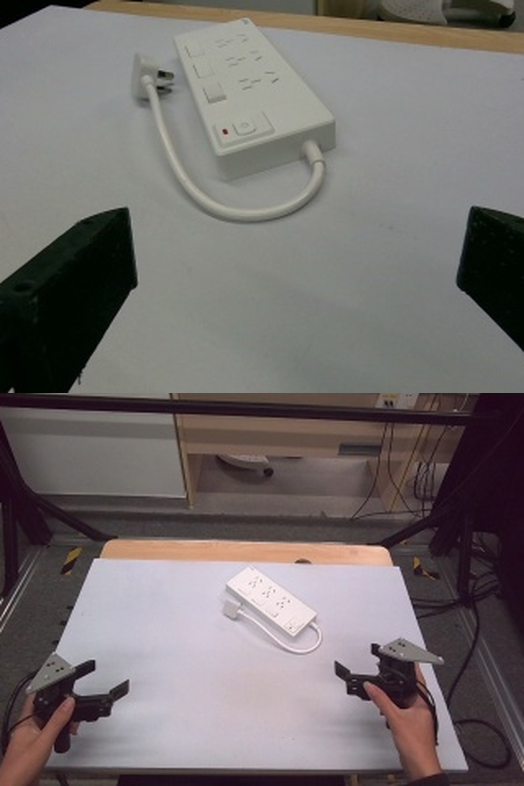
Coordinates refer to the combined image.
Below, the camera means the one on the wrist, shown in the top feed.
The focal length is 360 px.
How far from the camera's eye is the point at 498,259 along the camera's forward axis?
8.1 centimetres

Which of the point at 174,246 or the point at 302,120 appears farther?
the point at 302,120

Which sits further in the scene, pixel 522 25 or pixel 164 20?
pixel 522 25

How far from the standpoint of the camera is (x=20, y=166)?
29.2cm

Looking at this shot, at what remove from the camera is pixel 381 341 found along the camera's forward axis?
0.534ft

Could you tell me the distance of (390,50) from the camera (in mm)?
351

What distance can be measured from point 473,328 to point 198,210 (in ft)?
0.538

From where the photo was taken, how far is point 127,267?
87mm

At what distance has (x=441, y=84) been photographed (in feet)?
0.986

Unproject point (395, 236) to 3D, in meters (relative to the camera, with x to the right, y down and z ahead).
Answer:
(0.076, 0.023, 0.201)

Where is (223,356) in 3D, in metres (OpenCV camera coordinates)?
(-0.018, 0.075, 0.167)

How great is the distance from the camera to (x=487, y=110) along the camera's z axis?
26.9 cm

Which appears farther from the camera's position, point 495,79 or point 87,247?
point 495,79

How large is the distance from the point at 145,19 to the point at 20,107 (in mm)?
225

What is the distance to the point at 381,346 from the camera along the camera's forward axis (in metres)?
0.161

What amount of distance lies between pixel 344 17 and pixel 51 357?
1846mm

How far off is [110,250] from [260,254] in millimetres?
129
